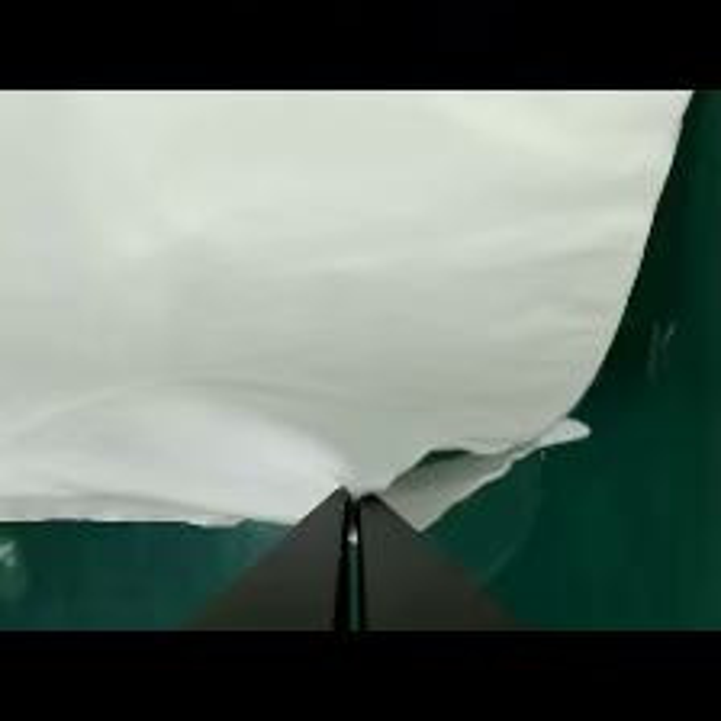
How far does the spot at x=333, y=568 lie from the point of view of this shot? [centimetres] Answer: 12.5 centimetres.
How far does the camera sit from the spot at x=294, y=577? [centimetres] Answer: 12.1 centimetres.
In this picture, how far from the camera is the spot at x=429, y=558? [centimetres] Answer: 13.0 centimetres.
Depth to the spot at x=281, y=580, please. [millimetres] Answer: 119 millimetres.
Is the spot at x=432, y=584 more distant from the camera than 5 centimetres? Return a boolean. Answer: True
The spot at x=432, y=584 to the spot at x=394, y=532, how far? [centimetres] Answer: 2.4 centimetres.
